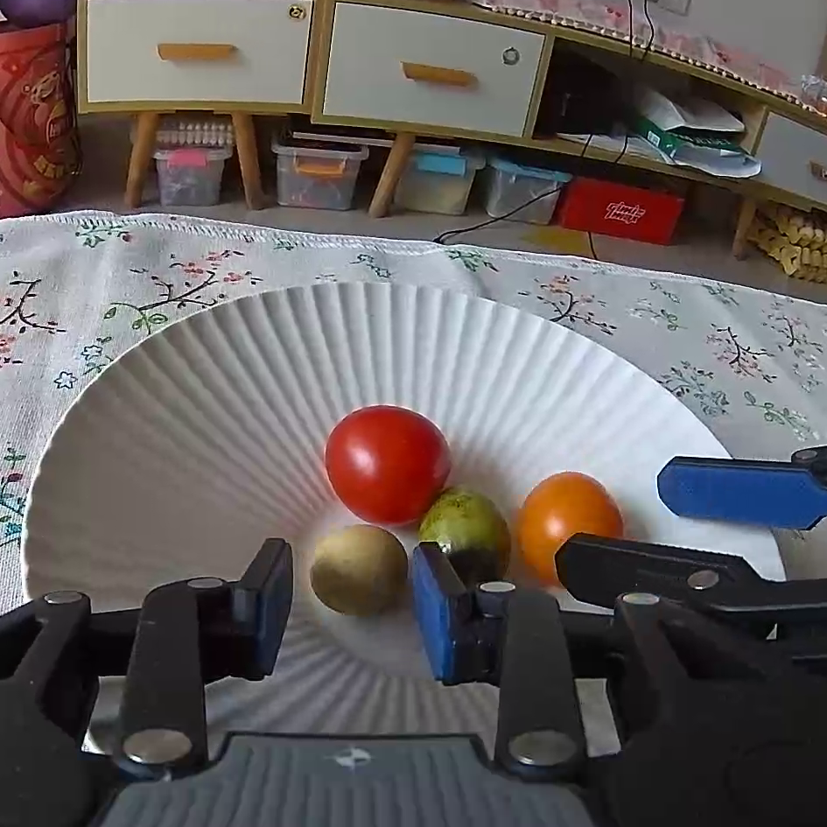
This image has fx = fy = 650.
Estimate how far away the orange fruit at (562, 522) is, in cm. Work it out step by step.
Physical span ≈ 3.1 cm
Edges: (519, 557), (606, 489)
Span in the image = sqrt((606 - 519)^2 + (557 - 489)^2) = 110 px
Distance = focal length * physical span / span in the image = 650 * 3.1 / 110 = 18.3 cm
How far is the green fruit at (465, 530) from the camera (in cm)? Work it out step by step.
Physical span ≈ 2.8 cm
Edges: (435, 501), (506, 569)
Span in the image = sqrt((506 - 435)^2 + (569 - 501)^2) = 98 px
Distance = focal length * physical span / span in the image = 650 * 2.8 / 98 = 18.6 cm
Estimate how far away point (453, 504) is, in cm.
17.9
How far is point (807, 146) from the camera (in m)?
1.09
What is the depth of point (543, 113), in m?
1.06
